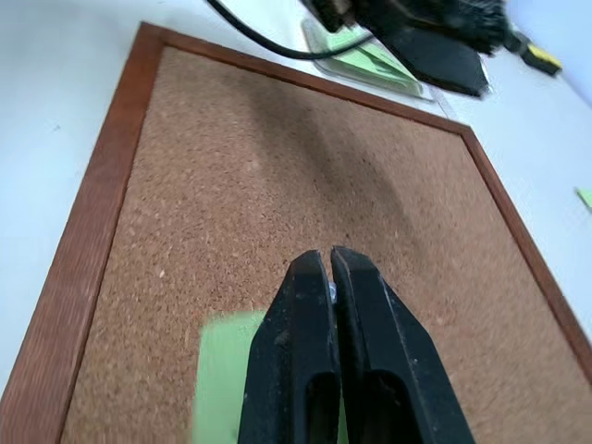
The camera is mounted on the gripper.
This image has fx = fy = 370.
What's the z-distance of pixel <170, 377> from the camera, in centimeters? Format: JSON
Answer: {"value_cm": 12.7}
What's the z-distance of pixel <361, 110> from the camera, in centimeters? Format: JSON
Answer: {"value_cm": 28.5}
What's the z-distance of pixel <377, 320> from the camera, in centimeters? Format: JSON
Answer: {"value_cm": 6.8}
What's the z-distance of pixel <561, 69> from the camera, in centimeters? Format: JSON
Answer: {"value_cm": 60.8}
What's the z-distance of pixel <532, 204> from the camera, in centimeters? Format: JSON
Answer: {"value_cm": 32.5}
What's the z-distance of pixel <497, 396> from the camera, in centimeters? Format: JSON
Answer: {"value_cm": 17.5}
